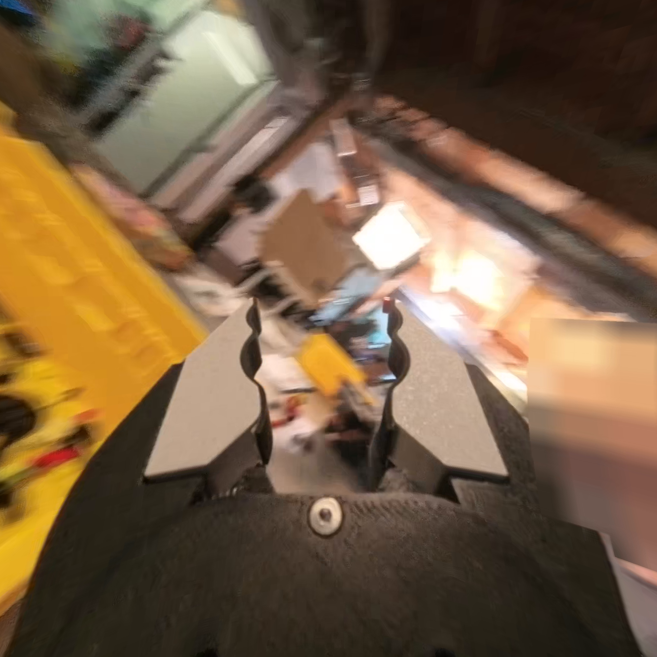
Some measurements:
- Can you measure the spot at pixel x=516, y=441 to the spot at pixel x=600, y=232 in feet?
- Roughly 12.5 feet.
- Depth to the spot at pixel x=600, y=232, please. [feet]
- Maybe 8.8 feet.
- Find the depth of the spot at pixel x=444, y=38. [feet]
- I'd estimate 7.8 feet.
- Please give distance of the spot at pixel x=49, y=67 from the spot at pixel x=564, y=209. [feet]
- Estimated: 13.6 feet.
- How far off is the spot at pixel x=444, y=38 from the spot at pixel x=290, y=2 in feet?
- roughly 5.5 feet
- Which is closer to where the photo was taken from, the spot at pixel x=290, y=2 or the spot at pixel x=521, y=275?
- The nearer one is the spot at pixel x=290, y=2.
